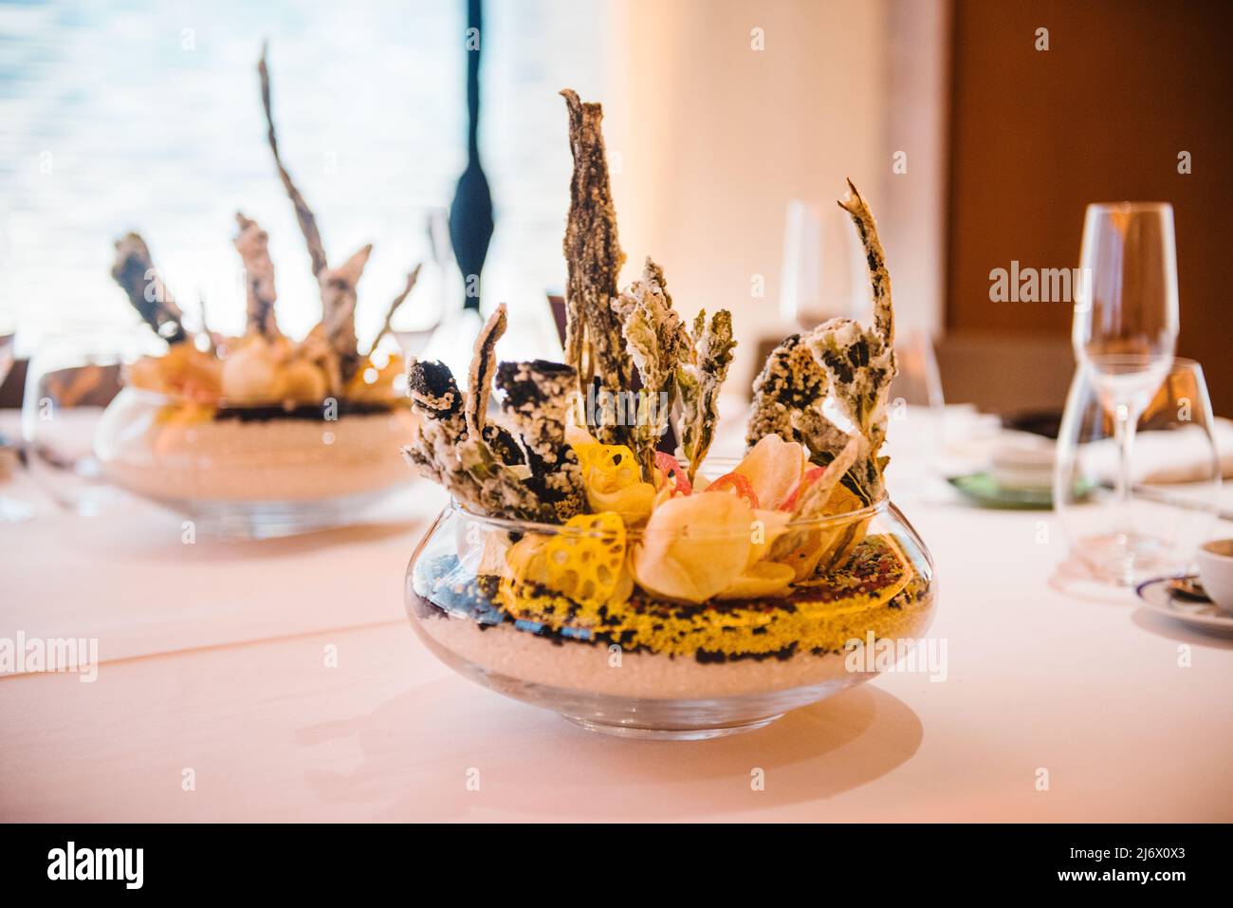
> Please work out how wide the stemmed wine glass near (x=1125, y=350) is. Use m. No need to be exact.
0.06 m
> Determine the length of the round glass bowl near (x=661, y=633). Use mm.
233 mm
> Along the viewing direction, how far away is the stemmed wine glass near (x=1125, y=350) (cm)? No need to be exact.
119 cm
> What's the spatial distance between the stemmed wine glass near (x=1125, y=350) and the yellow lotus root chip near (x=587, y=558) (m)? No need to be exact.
0.55 m
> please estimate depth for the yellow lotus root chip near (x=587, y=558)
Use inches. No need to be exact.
31 in
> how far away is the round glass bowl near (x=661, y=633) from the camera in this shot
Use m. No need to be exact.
0.78 m
